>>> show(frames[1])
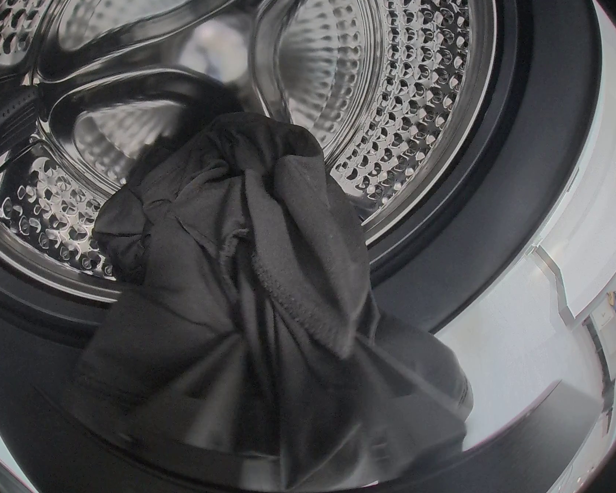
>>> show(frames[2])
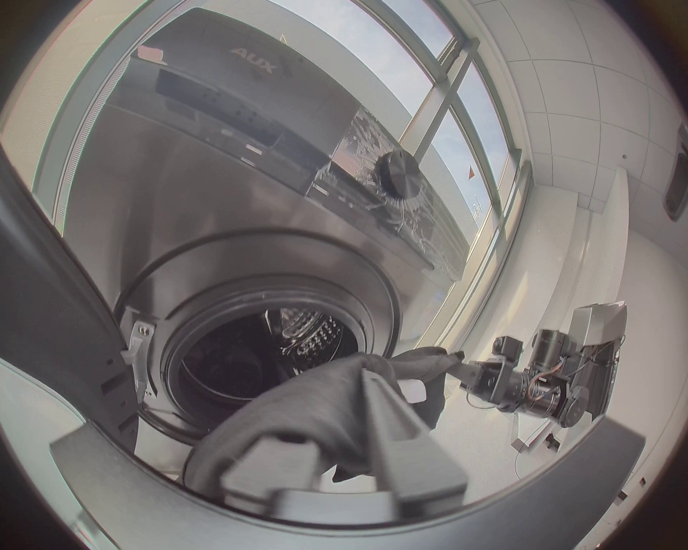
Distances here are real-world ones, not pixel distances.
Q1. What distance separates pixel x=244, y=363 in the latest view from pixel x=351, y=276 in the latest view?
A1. Approximately 31.4 cm

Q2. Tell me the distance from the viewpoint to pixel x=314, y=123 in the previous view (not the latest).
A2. Approximately 27.7 cm

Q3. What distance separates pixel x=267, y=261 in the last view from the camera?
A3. Approximately 17.2 cm

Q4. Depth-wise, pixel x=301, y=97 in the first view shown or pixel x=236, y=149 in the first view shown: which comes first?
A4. Pixel x=236, y=149 in the first view shown

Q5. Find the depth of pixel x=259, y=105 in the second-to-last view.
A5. Approximately 20.8 cm

